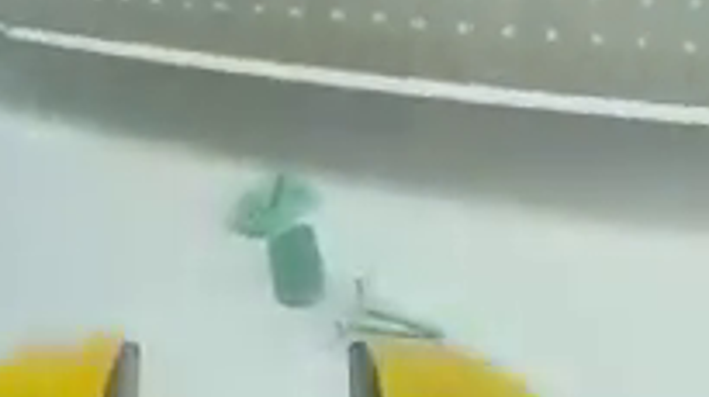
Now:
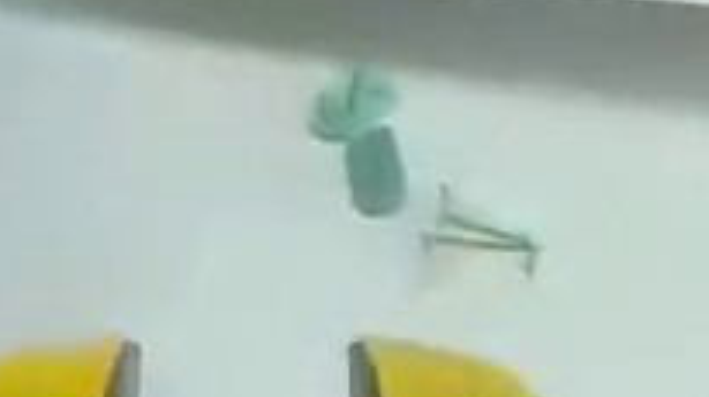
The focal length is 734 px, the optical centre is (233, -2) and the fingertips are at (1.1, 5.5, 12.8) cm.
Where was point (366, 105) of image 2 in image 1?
[288, 204]
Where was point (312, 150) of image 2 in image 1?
[236, 244]
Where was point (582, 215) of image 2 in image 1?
[493, 308]
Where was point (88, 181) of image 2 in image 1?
[24, 261]
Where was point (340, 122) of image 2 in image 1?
[264, 219]
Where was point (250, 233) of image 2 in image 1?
[179, 317]
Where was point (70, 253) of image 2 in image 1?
[9, 327]
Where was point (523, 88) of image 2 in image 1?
[437, 194]
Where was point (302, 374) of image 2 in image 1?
out of view
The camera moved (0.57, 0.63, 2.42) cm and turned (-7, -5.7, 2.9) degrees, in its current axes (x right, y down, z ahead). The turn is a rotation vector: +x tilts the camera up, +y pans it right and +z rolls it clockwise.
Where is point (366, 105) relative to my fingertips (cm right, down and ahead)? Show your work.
Same point in image 1: (288, 204)
Lens distortion: small
Corrected for the turn = (288, 204) rotated by (7, 5.7, -2.9) degrees = (368, 107)
Shift in x = 368 - 366 = 2 px, too small to triangulate
Depth ~ 33.7 cm
Right of the camera = (x - centre x) * depth / focal length = (366 - 233) * 33.7 / 734 = 6.1 cm
Down from the camera = (y - centre y) * depth / focal length = (105 - (-2)) * 33.7 / 734 = 4.9 cm
Offset = (right, down, depth) - fingertips = (6.1, 4.9, 33.7) - (1.1, 5.5, 12.8) = (5.0, -0.6, 20.9) cm
If I closed now, would that point be between the fingertips? no
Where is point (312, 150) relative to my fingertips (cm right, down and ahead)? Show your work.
Same point in image 1: (236, 244)
Lens distortion: small
Corrected for the turn = (236, 244) rotated by (7, 5.7, -2.9) degrees = (318, 147)
Shift in x = 318 - 312 = 6 px, too small to triangulate
Depth ~ 33.3 cm
Right of the camera ~ 3.7 cm
Down from the camera ~ 7.0 cm
Offset = (right, down, depth) - fingertips = (3.7, 7.0, 33.3) - (1.1, 5.5, 12.8) = (2.6, 1.5, 20.5) cm
If I closed now, would that point be between the fingertips? no
